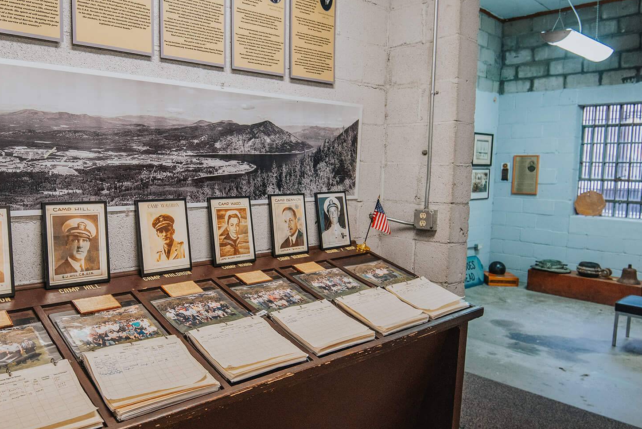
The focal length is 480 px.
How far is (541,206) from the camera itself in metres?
6.93

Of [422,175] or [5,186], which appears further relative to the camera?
[422,175]

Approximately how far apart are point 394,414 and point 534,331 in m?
3.40

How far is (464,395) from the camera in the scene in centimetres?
348

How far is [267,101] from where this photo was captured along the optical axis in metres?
2.15

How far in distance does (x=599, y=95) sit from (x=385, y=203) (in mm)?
4829

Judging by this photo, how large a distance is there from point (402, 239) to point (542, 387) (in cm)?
176

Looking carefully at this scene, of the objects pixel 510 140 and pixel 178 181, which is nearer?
pixel 178 181

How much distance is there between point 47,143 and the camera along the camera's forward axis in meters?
1.47

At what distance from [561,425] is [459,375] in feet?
4.60

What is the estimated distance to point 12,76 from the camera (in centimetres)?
137

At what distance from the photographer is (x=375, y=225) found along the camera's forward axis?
251 cm

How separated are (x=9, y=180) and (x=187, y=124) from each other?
0.70 m

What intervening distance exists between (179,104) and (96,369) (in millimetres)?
1082

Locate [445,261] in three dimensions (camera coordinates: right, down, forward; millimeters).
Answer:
(637, 251, 2748)

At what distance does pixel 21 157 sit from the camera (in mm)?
1411

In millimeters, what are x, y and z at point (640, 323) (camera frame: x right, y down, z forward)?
(3132, 1096, 5493)

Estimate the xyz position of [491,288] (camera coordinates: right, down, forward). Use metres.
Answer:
(2.15, 0.97, 6.82)

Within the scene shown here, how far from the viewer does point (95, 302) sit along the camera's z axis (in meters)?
1.39

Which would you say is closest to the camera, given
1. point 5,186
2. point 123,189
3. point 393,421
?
point 5,186

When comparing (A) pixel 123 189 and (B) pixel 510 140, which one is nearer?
(A) pixel 123 189

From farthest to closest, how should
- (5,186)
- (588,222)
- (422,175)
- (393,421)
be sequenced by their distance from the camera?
(588,222) > (422,175) > (393,421) > (5,186)

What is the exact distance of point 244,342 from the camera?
139 cm
